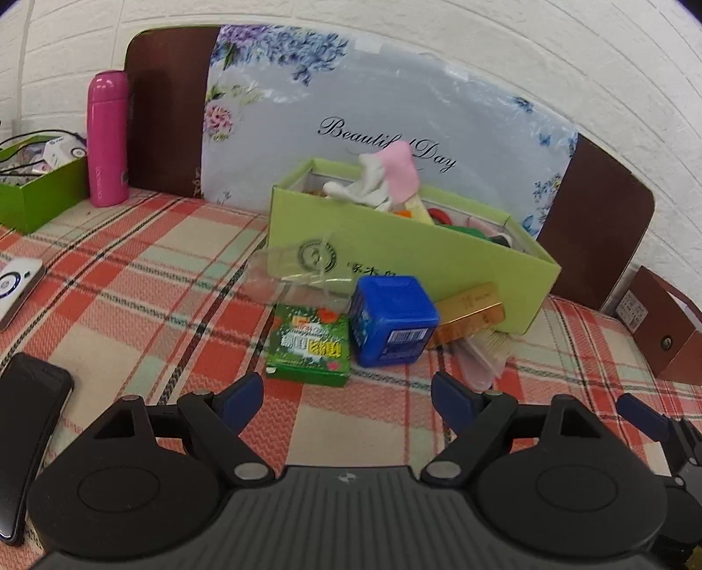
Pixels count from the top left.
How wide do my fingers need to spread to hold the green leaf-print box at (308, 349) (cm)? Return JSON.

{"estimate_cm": 5.9}

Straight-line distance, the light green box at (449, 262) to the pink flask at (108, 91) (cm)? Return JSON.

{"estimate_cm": 46.6}

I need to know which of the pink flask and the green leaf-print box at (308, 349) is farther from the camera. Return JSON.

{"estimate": "pink flask"}

